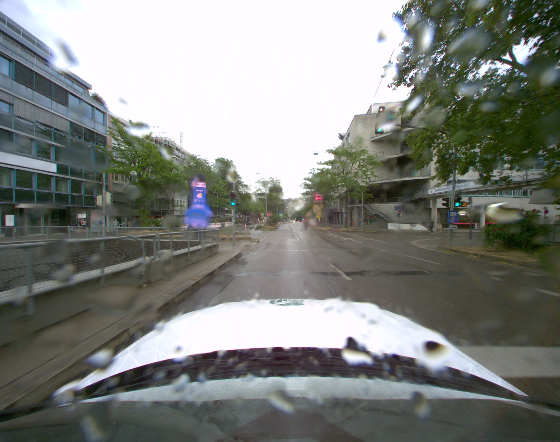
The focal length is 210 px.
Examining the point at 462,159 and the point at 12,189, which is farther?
the point at 12,189

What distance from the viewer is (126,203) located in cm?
3197

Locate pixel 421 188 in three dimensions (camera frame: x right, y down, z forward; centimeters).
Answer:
(2420, -551, 3684)

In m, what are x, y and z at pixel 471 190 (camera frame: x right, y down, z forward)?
(19.86, -3.05, 22.24)

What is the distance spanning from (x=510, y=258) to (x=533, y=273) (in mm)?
1791

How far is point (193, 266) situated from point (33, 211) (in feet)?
81.2

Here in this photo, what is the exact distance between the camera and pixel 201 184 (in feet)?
53.2

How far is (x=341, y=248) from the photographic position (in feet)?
41.3

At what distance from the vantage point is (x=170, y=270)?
18.9ft

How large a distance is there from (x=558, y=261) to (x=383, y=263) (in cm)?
494

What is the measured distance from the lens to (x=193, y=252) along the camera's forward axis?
23.4ft

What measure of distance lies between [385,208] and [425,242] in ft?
87.0

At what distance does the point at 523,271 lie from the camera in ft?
20.8

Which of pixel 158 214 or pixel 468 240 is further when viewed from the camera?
pixel 158 214

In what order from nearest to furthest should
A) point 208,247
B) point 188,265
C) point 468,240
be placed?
point 188,265
point 208,247
point 468,240

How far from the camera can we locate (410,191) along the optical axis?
4088cm

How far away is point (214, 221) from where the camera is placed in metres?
53.9

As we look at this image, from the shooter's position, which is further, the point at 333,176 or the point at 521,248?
the point at 333,176

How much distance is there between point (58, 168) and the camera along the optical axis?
71.5 ft

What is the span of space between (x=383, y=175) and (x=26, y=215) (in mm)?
48876

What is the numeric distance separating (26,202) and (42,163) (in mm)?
3885

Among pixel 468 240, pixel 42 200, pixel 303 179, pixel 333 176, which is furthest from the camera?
pixel 303 179

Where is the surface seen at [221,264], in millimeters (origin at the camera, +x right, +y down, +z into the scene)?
(-2113, 1504, 7124)
